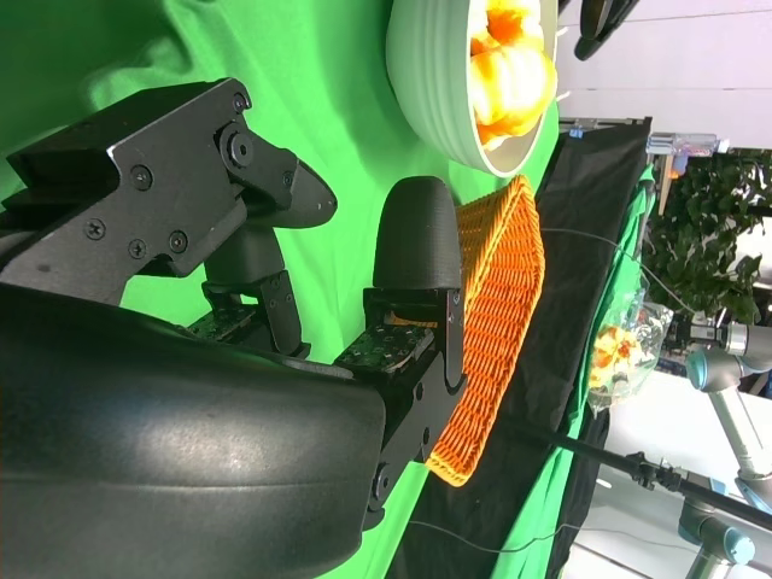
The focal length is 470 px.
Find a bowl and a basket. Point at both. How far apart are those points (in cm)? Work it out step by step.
Bowl: pixel (430, 35), depth ≈ 30.6 cm
Basket: pixel (497, 232), depth ≈ 42.1 cm
Offset across the image ≈ 13.5 cm
Depth offset = 42.1 - 30.6 = 11.5 cm
Total distance = √(offset across the image² + depth offset²) = √(13.5² + 11.5²) = 17.7 cm
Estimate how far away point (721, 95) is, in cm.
224.5
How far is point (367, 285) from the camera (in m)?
0.411
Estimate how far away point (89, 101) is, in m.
0.208
